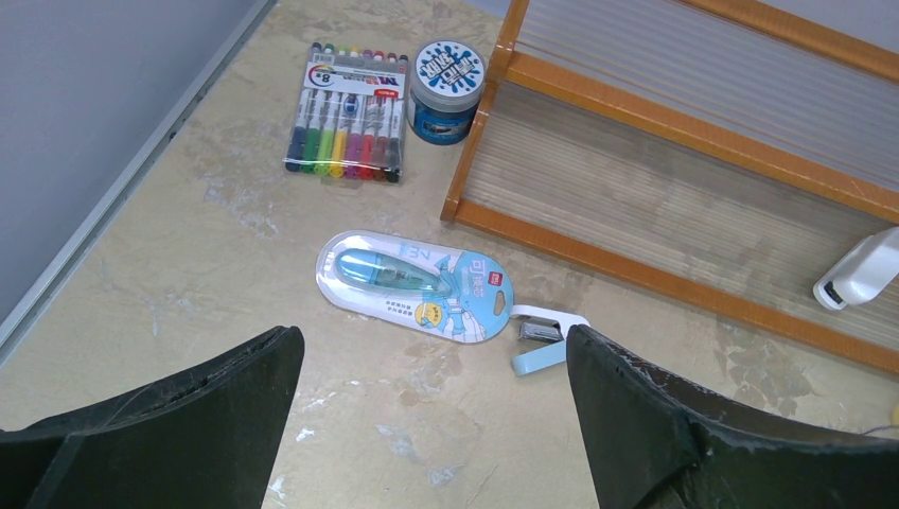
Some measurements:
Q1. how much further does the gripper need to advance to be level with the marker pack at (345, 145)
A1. 10.6 inches in the pointing direction.

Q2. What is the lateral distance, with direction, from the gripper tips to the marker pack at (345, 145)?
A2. Maybe 3.6 inches to the left.

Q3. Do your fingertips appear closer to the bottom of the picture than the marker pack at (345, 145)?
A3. Yes.

